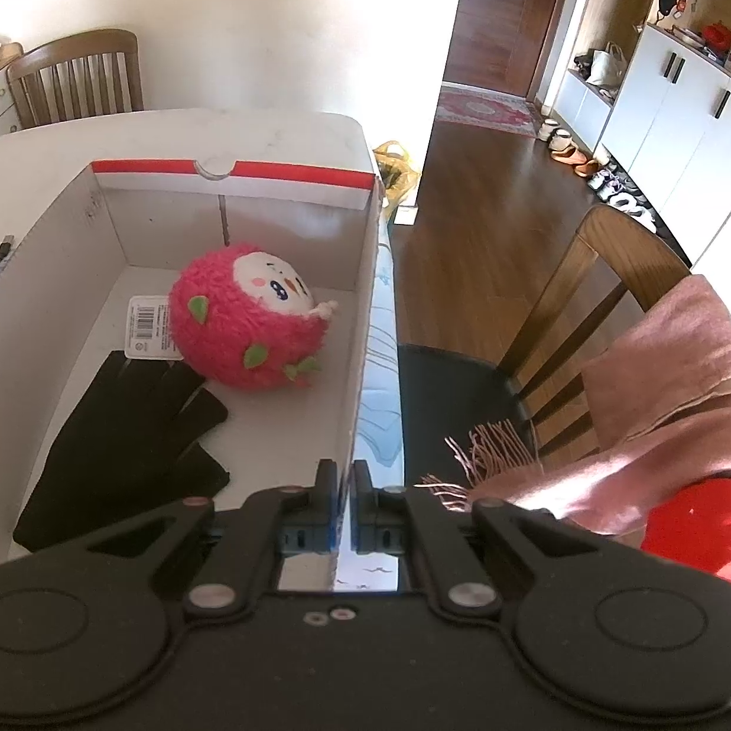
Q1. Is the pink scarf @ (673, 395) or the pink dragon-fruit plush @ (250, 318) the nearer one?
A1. The pink dragon-fruit plush.

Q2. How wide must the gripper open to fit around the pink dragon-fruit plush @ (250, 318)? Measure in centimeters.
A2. 9.5 cm.

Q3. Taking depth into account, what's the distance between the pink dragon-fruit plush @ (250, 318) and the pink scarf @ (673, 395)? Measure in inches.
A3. 15.7 in.

